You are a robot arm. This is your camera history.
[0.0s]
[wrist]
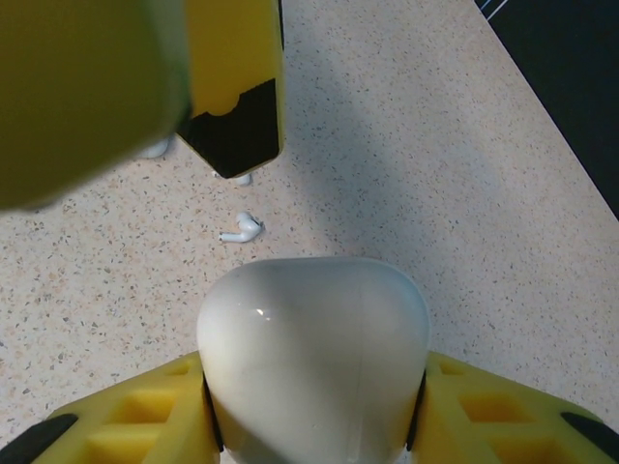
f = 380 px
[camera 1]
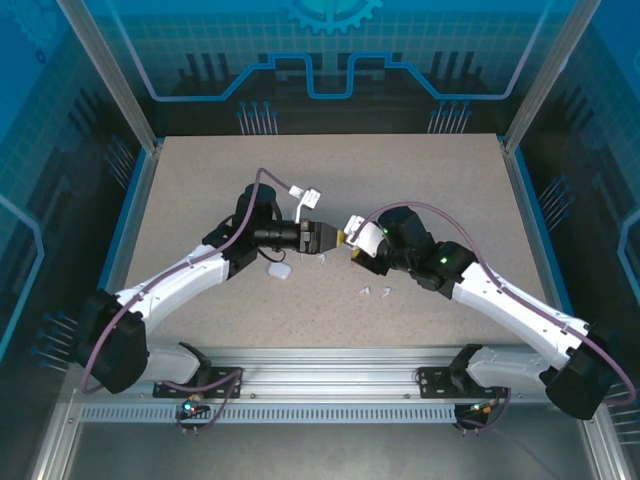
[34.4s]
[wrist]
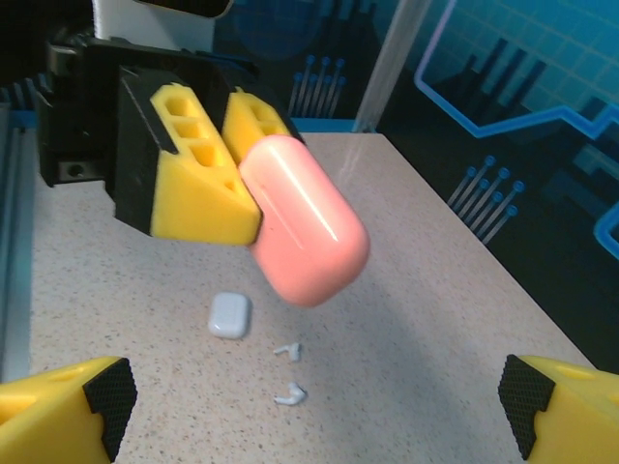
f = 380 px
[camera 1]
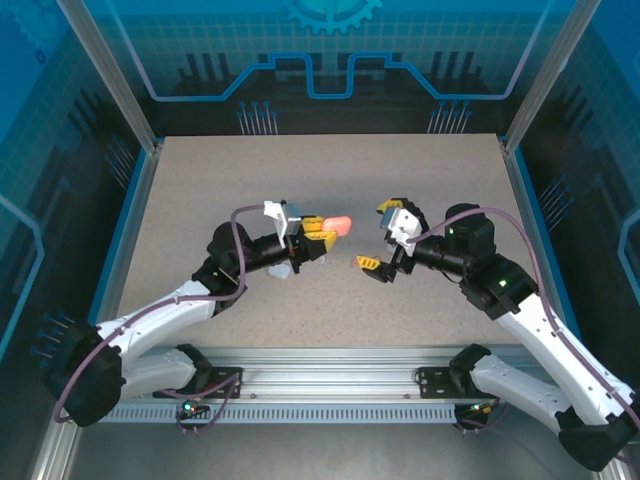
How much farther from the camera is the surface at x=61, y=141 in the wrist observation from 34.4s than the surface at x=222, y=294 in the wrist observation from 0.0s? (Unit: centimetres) 8.7
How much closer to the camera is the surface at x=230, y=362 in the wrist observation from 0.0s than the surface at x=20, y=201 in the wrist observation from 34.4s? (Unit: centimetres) 43.3
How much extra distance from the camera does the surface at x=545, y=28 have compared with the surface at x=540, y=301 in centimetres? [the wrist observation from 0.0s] 8.3
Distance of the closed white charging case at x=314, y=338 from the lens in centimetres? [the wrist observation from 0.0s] 6.1
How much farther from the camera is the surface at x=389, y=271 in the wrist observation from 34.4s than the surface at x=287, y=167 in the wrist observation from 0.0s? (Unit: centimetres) 24.9
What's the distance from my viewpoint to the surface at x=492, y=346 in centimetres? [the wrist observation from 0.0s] 36.0
